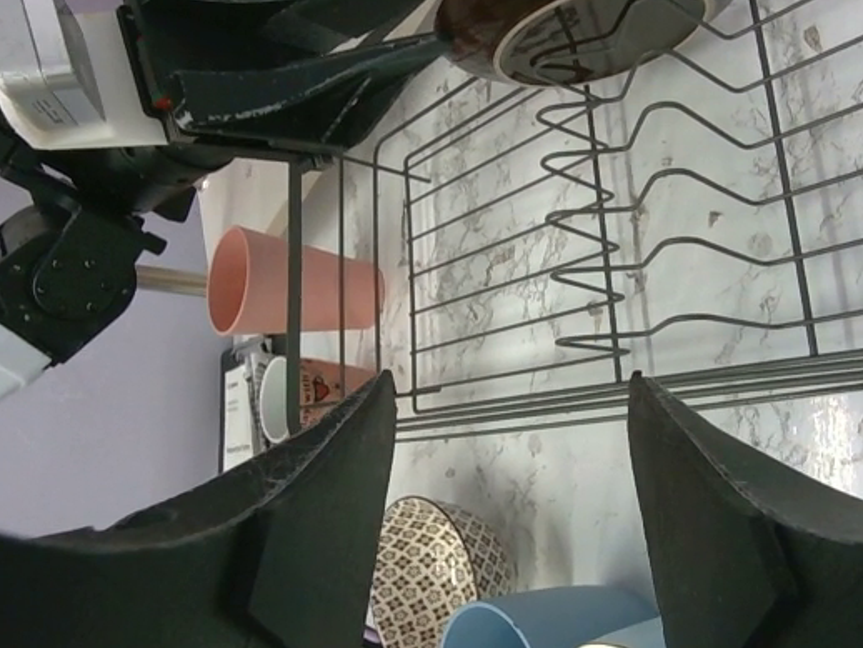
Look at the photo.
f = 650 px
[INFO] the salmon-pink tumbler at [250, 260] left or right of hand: left
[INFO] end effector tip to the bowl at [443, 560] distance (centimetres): 34.3
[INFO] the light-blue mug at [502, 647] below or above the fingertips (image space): below
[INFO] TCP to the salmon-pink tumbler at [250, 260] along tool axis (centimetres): 25.8
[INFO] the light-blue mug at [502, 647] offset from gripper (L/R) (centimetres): left: 0.7
